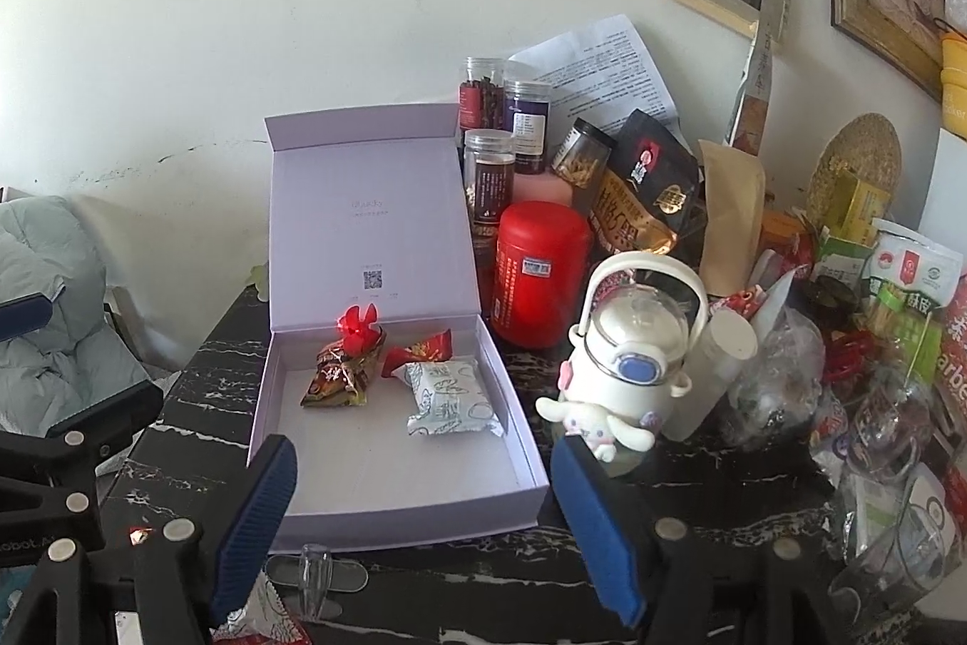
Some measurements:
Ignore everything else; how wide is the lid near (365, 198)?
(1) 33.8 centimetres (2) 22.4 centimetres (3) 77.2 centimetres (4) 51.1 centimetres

(2)

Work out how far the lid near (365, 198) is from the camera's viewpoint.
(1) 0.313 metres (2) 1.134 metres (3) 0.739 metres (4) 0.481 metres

(4)

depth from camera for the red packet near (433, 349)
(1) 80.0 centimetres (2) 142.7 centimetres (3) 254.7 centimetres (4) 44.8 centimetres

(4)

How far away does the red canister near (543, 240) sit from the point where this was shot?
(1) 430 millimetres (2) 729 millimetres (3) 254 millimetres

(1)

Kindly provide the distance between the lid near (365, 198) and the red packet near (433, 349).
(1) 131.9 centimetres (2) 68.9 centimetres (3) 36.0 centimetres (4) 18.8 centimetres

(4)

